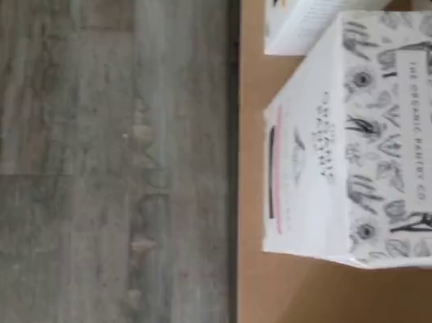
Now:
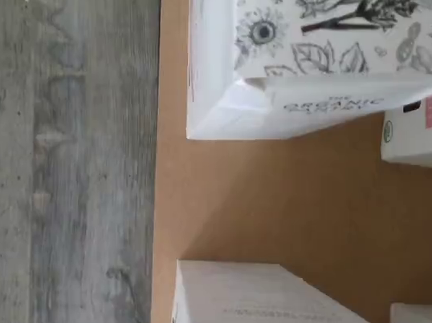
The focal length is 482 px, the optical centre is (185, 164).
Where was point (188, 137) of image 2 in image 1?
[262, 250]
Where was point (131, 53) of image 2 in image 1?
[205, 175]
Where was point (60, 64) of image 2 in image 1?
[150, 185]
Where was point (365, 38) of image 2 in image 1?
[428, 236]
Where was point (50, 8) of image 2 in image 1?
[143, 141]
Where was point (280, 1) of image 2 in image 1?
[376, 213]
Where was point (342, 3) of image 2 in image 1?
[413, 215]
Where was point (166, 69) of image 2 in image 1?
[244, 197]
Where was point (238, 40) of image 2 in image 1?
[351, 235]
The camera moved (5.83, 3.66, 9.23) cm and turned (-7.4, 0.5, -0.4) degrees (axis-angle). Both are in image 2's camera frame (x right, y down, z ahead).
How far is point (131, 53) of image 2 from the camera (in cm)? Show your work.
In image 1: (205, 175)
Lens distortion: small
Without the rotation = (205, 175) rotated by (7.4, -0.5, 0.4) degrees = (201, 113)
Shift in x = 201 - 131 = 70 px
Pixels from centre = 201 - 185 = 16 px
Depth = (focal length * move right - pixels from centre * move ahead) / shift = (482 * 5.83 - 16 * 9.23) / 70 = (2810.06 - 147.68) / 70 = 2662.38 / 70 = 38.0 cm
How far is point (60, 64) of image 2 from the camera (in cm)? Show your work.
In image 1: (150, 185)
Lens distortion: small
Without the rotation = (150, 185) rotated by (7.4, -0.5, 0.4) degrees = (146, 122)
Shift in x = 146 - 60 = 86 px
Pixels from centre = 146 - 185 = -39 px
Depth = (focal length * move right - pixels from centre * move ahead) / shift = (482 * 5.83 - (-39) * 9.23) / 86 = (2810.06 - (-359.97)) / 86 = 3170.03 / 86 = 36.9 cm
